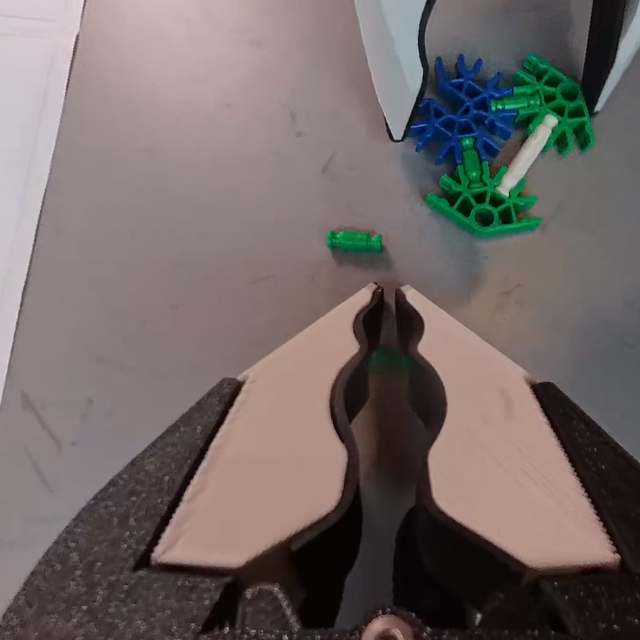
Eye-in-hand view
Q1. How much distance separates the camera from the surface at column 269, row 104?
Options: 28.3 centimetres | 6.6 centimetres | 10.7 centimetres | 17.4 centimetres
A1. 17.4 centimetres

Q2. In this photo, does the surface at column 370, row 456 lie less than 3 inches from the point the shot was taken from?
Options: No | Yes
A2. No

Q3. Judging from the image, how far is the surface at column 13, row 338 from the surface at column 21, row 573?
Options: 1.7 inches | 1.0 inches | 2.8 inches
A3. 2.8 inches

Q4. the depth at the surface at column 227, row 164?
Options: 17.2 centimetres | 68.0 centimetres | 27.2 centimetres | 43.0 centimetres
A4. 17.2 centimetres

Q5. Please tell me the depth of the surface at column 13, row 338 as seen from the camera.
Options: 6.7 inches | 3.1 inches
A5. 6.7 inches

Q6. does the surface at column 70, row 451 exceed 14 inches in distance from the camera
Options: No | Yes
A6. No

